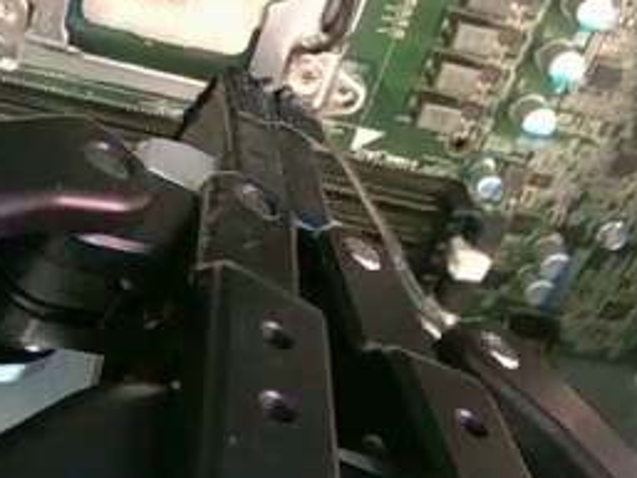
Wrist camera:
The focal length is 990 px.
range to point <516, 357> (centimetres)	12
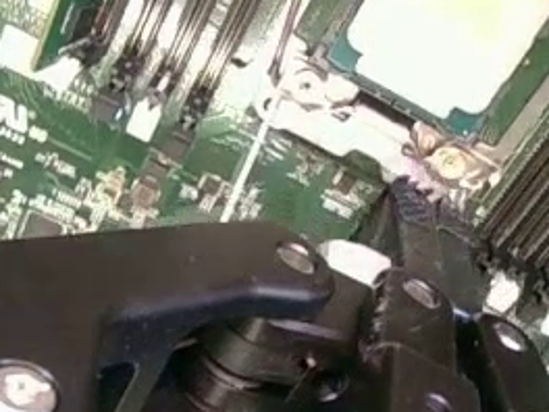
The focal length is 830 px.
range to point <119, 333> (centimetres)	9
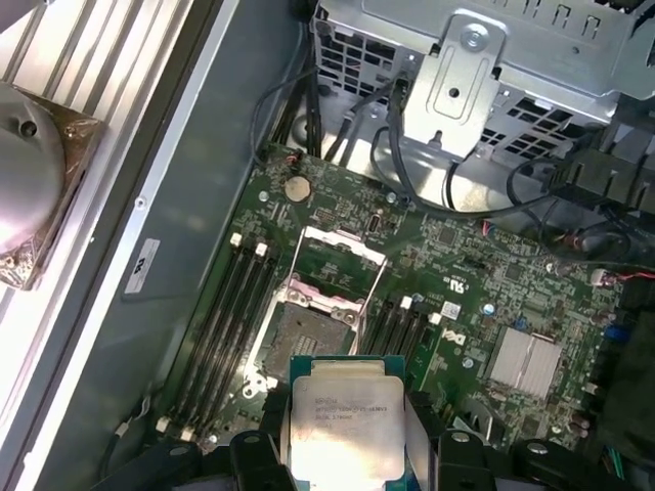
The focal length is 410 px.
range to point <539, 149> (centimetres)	31
